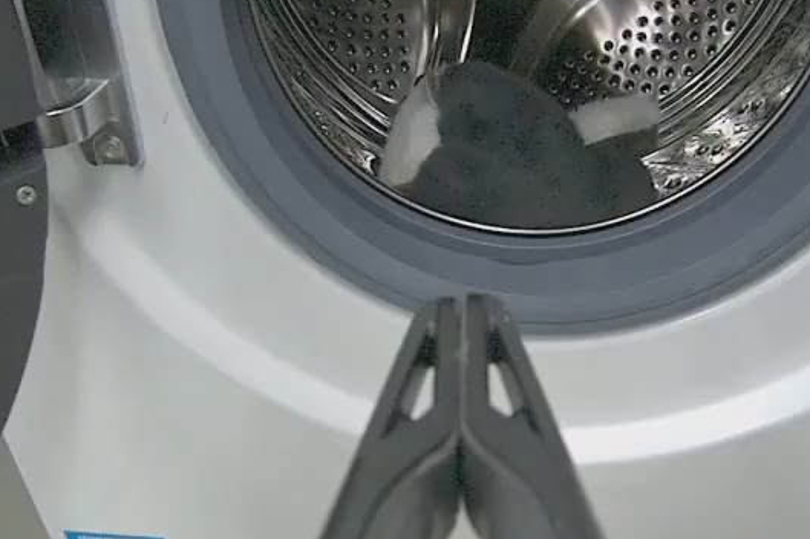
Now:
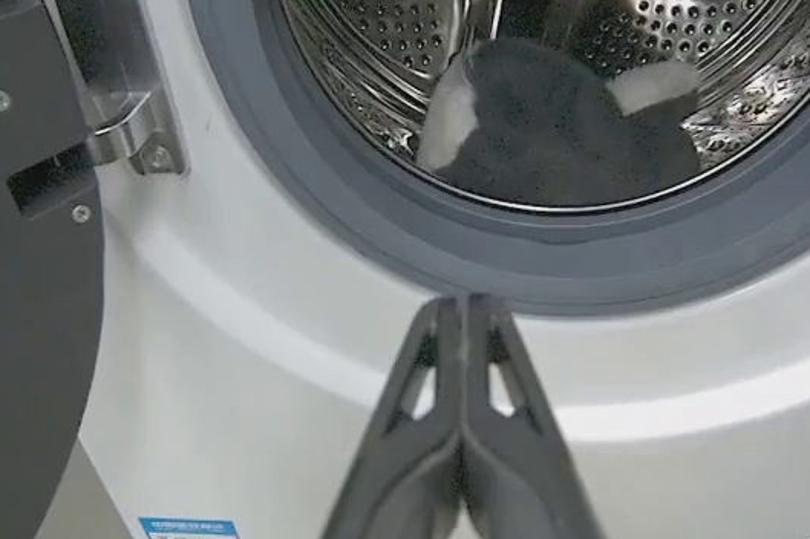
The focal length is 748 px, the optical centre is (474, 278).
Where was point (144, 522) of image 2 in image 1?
[70, 536]
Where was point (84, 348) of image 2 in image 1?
[18, 338]
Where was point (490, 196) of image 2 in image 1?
[450, 214]
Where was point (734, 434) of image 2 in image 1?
[681, 462]
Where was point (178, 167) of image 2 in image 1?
[132, 159]
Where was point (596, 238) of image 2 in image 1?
[552, 259]
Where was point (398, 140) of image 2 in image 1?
[361, 160]
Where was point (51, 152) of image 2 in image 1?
out of view
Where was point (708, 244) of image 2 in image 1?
[662, 267]
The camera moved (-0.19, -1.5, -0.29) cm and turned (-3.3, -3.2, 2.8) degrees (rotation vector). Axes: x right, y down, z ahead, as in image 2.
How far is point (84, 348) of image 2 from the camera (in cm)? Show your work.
Same point in image 1: (18, 338)
Lens distortion: small
Corrected for the turn = (18, 338) rotated by (3.3, 3.2, -2.8) degrees = (77, 314)
Disparity in y = 314 - 348 = -34 px
Pixels from centre = 314 - 278 = 36 px
Depth = (focal length * move down - pixels from centre * move ahead) / disparity = (748 * (-1.5) - 36 * (-0.29)) / (-34) = (-1122 - (-10.44)) / (-34) = -1111.56 / (-34) = 32.7 cm
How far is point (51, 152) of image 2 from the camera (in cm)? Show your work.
Same point in image 1: out of view, so can't triangulate
Depth by eye ≈ 29.1 cm
